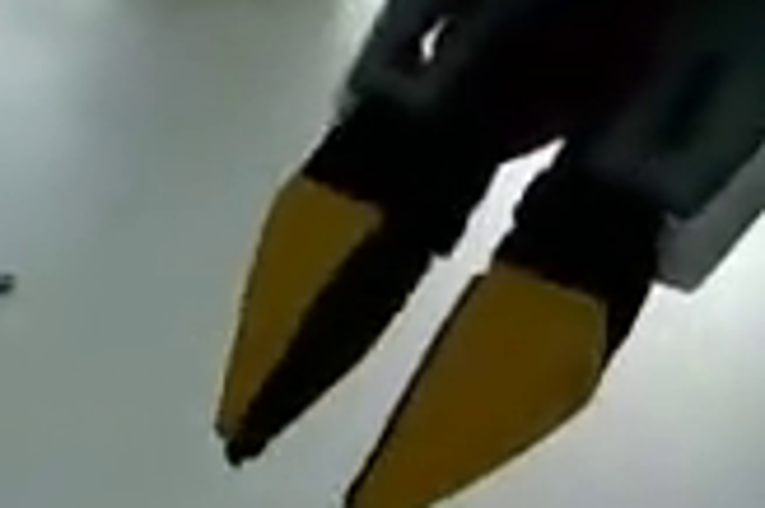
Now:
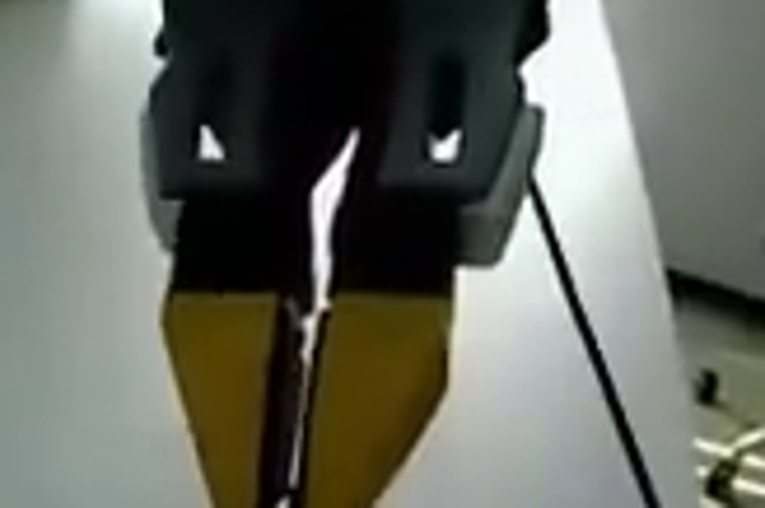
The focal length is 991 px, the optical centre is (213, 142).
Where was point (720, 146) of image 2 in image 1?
out of view
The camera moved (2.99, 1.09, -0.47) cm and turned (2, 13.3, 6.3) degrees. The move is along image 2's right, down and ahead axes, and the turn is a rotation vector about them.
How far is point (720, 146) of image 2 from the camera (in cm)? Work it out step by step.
Match in image 1: out of view, so can't triangulate
Depth: about 228.6 cm
